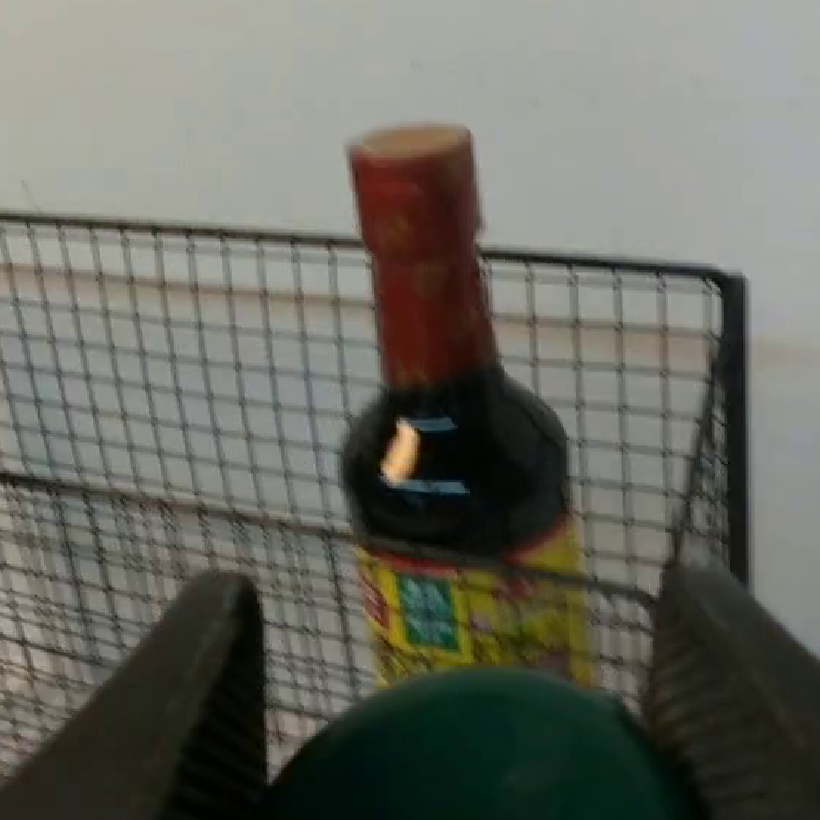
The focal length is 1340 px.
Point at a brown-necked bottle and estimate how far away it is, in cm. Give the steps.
Location: (455, 463)
Opposite edges: (353, 421), (540, 399)
Span in the image = sqrt((540 - 353)^2 + (421 - 399)^2) = 188 px
Real span: about 4.9 cm
Depth = focal length * real span / span in the image = 1340 * 4.9 / 188 = 34.9 cm
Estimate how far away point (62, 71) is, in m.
0.476
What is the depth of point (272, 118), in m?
0.450
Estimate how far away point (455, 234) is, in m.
0.320
